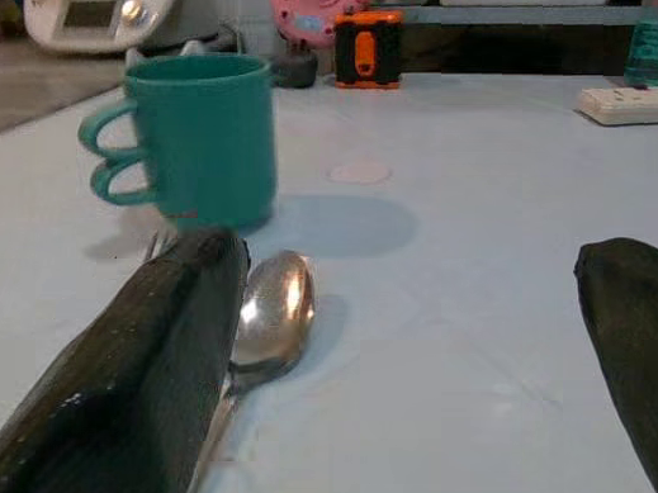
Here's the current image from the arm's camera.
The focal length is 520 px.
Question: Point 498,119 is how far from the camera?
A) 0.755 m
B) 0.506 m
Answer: B

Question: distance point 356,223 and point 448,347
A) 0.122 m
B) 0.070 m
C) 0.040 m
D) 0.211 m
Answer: A

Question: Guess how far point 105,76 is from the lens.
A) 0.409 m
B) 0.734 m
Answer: B

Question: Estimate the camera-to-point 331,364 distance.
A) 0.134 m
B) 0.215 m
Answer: B

